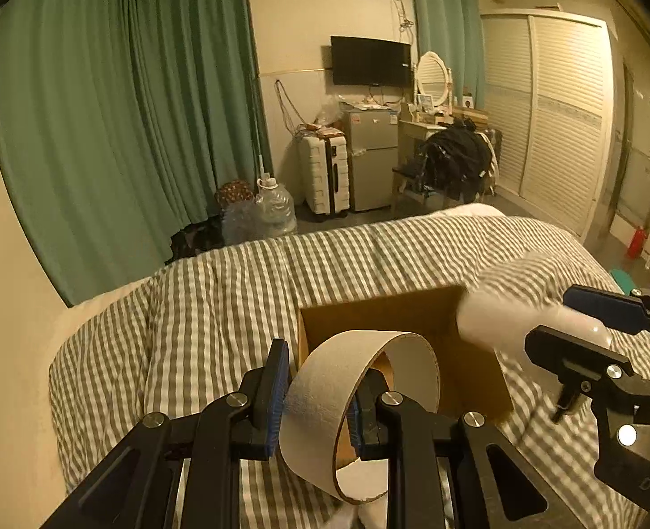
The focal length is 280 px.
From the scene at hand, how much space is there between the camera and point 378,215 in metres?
2.074

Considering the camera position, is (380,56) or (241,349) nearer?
(241,349)

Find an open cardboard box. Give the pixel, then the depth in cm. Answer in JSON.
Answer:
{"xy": [411, 320], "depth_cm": 36.1}

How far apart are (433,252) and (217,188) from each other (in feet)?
6.766

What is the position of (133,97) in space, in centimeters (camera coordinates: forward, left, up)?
(135.6, 135.3, 123.7)

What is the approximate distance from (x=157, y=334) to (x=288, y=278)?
243 mm

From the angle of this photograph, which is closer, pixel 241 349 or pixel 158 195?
pixel 241 349

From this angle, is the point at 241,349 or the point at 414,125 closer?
the point at 241,349

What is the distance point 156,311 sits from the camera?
0.370 m

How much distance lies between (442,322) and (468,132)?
4.477ft

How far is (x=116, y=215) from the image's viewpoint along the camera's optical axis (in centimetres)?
104.1

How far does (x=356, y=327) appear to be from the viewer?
0.357 meters

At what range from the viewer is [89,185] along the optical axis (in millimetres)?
817

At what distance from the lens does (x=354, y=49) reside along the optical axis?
66.48 inches

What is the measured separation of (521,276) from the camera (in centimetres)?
41.7

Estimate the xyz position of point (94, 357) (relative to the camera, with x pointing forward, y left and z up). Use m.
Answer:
(0.331, 0.396, -0.156)

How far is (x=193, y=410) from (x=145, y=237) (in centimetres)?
146.7

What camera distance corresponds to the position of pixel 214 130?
1875mm

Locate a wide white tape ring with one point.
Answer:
(322, 400)
